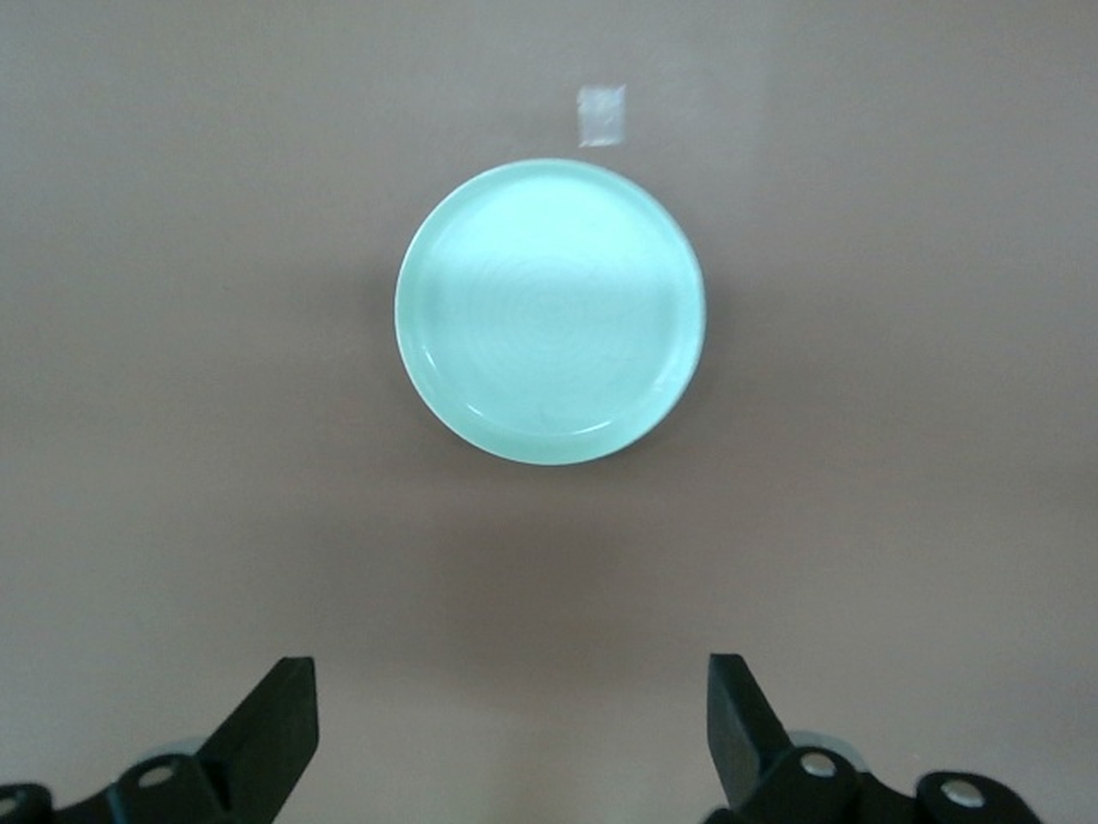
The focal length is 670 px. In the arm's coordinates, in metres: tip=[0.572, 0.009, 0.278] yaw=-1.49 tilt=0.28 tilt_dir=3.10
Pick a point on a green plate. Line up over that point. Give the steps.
Green plate: at (551, 292)
Where the gripper would land: (551, 362)
Offset right in the image ≈ 0.001 m
Offset up in the image ≈ 0.044 m
Image right, in the arm's axes = (cos(yaw), sin(yaw)) = (cos(-1.49), sin(-1.49)) = (0.081, -0.997)
Image up, in the arm's axes = (-sin(yaw), cos(yaw)) = (0.997, 0.081)
Move = offset right × image right + offset up × image up = 0.001 × (0.081, -0.997) + 0.044 × (0.997, 0.081) = (0.044, 0.003) m
Target = tip + move = (0.572, 0.009) + (0.044, 0.003) = (0.616, 0.012) m
Length of the move = √(0.044² + 0.003²) = 0.044 m
Lined up before the move (within 0.02 m)? 0.044 ≥ 0.02, so no
